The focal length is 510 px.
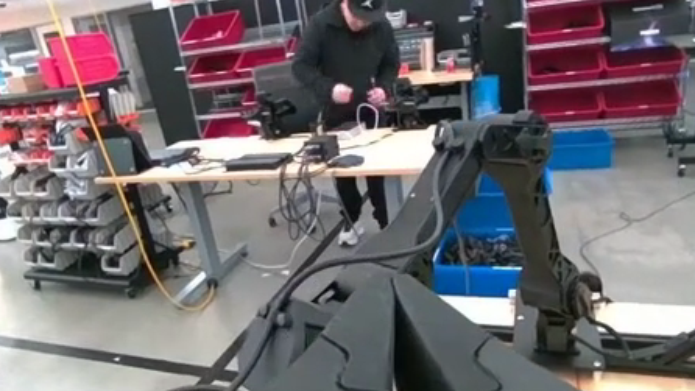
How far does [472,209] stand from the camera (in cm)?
269.0

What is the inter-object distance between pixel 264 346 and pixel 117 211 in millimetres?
2746

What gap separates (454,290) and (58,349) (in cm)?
200.4

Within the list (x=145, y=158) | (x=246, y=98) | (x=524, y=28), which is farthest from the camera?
(x=246, y=98)

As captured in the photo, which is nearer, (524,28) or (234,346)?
(234,346)

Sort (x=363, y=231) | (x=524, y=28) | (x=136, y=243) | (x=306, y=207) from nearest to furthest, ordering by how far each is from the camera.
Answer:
(x=136, y=243), (x=363, y=231), (x=306, y=207), (x=524, y=28)

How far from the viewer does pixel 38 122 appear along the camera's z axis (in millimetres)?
2835

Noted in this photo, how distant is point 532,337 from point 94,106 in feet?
8.485

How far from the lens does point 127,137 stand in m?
2.504

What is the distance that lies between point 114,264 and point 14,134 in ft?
3.388

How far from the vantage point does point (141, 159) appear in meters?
2.555

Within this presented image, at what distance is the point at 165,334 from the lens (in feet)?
8.311

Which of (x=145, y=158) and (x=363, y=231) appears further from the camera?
(x=363, y=231)

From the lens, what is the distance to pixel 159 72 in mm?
5306

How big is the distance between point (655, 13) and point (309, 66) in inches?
107.50

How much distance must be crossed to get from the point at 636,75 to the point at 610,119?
39.4 centimetres

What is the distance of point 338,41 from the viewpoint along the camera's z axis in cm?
240.8

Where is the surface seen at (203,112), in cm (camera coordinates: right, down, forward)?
(-148.9, -84.8, 522.9)

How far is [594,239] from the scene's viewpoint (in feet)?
9.398

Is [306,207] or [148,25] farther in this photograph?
[148,25]

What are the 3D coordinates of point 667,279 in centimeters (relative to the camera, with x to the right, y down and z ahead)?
(153.2, 40.4, 238.6)

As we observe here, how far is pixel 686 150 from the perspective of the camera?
374.7 centimetres

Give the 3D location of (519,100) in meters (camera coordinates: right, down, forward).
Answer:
(1.471, -0.809, 4.340)
